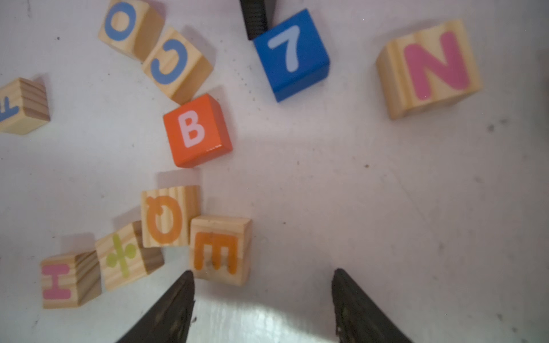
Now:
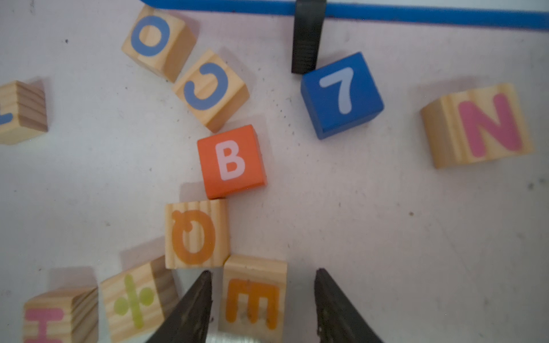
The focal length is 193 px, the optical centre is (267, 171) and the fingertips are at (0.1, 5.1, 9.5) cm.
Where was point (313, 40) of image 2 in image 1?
[258, 3]
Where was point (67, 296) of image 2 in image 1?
[72, 254]
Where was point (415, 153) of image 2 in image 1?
[371, 106]
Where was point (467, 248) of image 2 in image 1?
[423, 196]
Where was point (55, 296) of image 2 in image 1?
[63, 255]
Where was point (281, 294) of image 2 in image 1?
[240, 243]
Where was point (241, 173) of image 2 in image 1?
[201, 139]
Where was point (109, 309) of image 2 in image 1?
[103, 263]
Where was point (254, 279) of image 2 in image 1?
[217, 231]
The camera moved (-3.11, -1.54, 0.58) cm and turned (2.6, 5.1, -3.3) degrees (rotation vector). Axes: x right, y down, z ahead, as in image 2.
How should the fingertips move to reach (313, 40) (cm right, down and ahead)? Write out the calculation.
Match in image 1: (258, 3)
Lens distortion: small
With the camera's turn undone = (258, 3) rotated by (-2.6, -5.1, 3.3) degrees = (251, 16)
Shift in x = 251 - 313 = -62 px
Pixels from centre = 251 - 267 = -16 px
Depth = (focal length · move right - pixels from centre · move ahead) / shift = (193 · (-3.11) - (-16) · 0.58) / (-62) = (-600.23 - (-9.28)) / (-62) = -590.95 / (-62) = 9.5 cm
Right of the camera ≈ 2.3 cm
Down from the camera ≈ -6.1 cm
From the fingertips = (right, down, depth) - fingertips = (2.3, -6.1, 9.5) - (0.1, 5.1, 9.5) = (2.2, -11.2, 0.0) cm
Between the fingers? no
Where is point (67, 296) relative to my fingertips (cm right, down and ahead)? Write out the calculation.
Match in image 1: (72, 254)
Lens distortion: small
With the camera's turn undone = (72, 254) rotated by (-2.6, -5.1, 3.3) degrees = (23, 261)
Shift in x = 23 - 67 = -44 px
Pixels from centre = 23 - 267 = -244 px
Depth = (focal length · move right - pixels from centre · move ahead) / shift = (193 · (-3.11) - (-244) · 0.58) / (-44) = (-600.23 - (-141.52)) / (-44) = -458.71 / (-44) = 10.4 cm
Right of the camera ≈ -10.9 cm
Down from the camera ≈ 6.3 cm
From the fingertips = (right, down, depth) - fingertips = (-10.9, 6.3, 10.4) - (0.1, 5.1, 9.5) = (-11.0, 1.2, 0.9) cm
Between the fingers? no
